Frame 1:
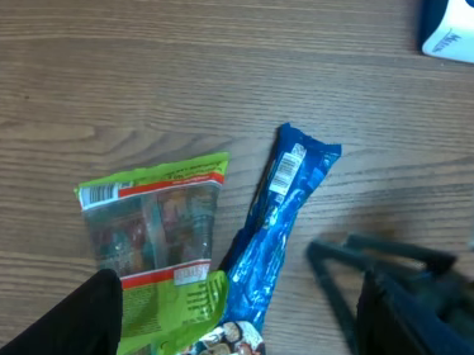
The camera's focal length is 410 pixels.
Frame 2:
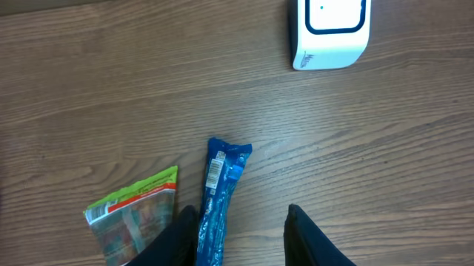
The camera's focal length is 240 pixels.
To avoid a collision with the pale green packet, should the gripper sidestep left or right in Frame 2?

Right.

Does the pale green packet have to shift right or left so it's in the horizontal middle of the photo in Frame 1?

Right.

